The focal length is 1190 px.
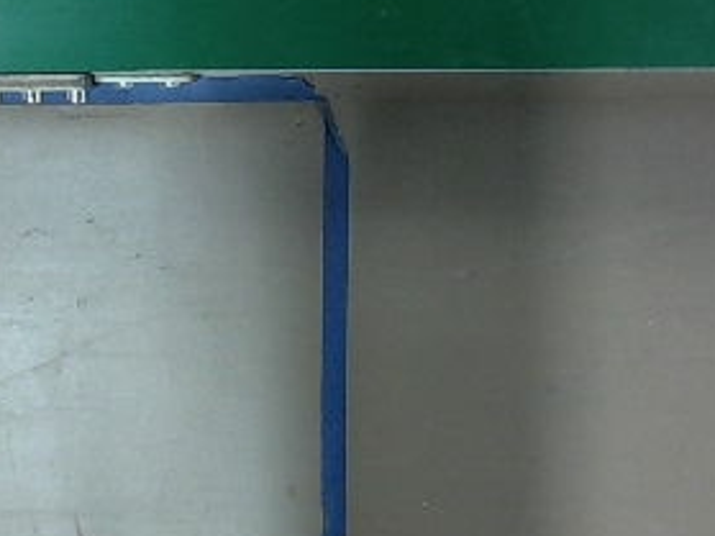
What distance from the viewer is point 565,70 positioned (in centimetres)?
39.1

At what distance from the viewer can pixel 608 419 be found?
0.49 m

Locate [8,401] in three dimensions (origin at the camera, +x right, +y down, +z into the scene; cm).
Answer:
(-14.0, 5.4, 46.9)

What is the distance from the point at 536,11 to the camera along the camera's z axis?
0.39 m

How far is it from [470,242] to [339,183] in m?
0.06

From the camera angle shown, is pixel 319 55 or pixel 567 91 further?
pixel 567 91

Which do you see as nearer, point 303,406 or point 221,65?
point 221,65

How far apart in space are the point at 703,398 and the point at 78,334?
0.25 meters

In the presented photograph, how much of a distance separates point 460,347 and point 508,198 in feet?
0.20

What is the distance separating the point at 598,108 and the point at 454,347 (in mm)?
108

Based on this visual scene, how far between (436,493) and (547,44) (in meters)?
0.20

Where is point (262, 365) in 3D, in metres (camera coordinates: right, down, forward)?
(-0.038, 0.039, 0.476)

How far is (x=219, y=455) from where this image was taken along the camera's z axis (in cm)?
48.2

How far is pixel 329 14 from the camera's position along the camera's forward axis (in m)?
0.38

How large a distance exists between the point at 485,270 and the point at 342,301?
0.06 m

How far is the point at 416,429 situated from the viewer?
488mm

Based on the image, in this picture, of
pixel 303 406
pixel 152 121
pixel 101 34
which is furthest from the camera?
pixel 303 406

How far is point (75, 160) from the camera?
0.45m

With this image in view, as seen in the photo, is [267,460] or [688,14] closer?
[688,14]

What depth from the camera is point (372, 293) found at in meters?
0.47

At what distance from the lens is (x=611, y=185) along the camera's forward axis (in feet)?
1.56

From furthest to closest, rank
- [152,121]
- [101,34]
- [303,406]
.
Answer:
[303,406] > [152,121] > [101,34]

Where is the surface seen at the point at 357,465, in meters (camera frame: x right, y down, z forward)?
(0.000, 0.081, 0.489)
